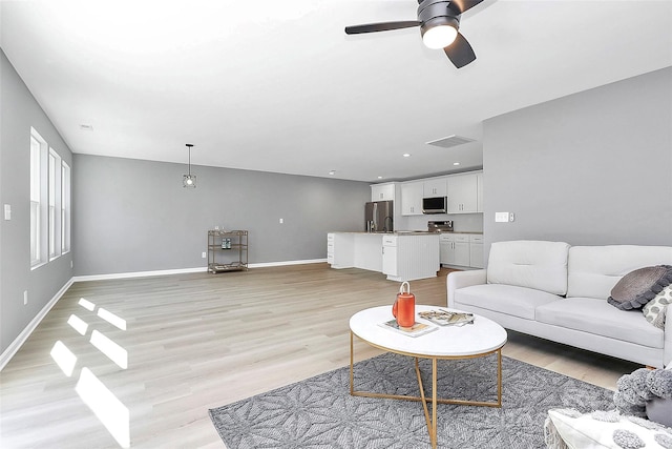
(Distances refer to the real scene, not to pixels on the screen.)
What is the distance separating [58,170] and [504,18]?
5.91 m

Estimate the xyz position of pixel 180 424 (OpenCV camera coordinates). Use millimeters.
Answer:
(-850, 1088, 1747)

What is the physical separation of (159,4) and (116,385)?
2452 mm

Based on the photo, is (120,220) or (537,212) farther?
(120,220)

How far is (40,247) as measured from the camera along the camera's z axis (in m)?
3.86

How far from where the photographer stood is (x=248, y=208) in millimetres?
7695

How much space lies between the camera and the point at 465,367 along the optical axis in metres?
2.41

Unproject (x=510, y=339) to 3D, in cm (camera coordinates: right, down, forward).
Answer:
(168, 110, 307)

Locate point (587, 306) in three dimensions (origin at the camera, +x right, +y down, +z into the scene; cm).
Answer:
(191, 62, 244)

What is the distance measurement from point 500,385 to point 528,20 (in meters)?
2.30

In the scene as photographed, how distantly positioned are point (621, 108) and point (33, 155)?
20.4 ft

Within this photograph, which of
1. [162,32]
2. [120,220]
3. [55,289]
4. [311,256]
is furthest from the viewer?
[311,256]

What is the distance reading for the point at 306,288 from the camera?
17.5ft

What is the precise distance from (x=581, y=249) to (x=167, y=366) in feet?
11.9

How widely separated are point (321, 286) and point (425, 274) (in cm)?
217

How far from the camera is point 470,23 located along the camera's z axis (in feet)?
6.97

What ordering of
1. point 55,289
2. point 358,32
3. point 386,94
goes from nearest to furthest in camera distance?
1. point 358,32
2. point 386,94
3. point 55,289

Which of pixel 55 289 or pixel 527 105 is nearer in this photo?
pixel 527 105

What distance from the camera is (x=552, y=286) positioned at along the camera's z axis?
2.93 metres

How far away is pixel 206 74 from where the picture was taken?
2795 mm

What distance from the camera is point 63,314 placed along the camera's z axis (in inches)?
148

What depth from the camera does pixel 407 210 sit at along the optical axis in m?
8.94

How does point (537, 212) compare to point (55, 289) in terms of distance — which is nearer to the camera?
point (537, 212)
